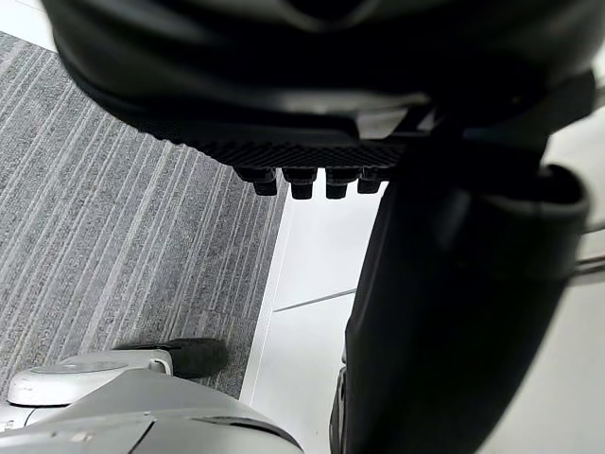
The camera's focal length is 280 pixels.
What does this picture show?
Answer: A close view of large black gripper parts above a white surface, with grey striped carpet to the left and white rounded parts at the bottom left.
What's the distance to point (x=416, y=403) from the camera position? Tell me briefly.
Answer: The camera depth at point (x=416, y=403) is 7.0 cm.
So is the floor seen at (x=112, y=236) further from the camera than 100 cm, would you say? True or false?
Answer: False.
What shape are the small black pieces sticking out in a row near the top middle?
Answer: Short, blocky pegs
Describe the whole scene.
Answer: Dark, partly blurry gripper parts fill the top and right of the view, with a row of small black teeth near the middle. Behind them is a smooth white surface with a thin dark line on it, next to a grey carpet with a striped pattern. White, rounded machine-like parts sit in the bottom left corner.
